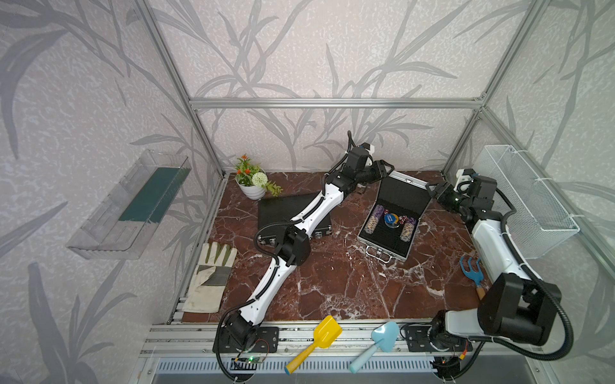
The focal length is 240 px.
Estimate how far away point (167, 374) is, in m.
0.705
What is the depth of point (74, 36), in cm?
53.8
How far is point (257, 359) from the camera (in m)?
0.712
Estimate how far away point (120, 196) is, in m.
0.663
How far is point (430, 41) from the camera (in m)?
0.813
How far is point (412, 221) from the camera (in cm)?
99.0
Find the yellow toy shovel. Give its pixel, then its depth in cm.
(325, 333), 76.2 cm
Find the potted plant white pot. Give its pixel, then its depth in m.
(252, 180), 0.995 m
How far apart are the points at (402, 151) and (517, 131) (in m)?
0.462
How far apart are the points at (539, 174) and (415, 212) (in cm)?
41.2
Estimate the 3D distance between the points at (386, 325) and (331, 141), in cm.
79.2
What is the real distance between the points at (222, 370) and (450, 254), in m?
0.887
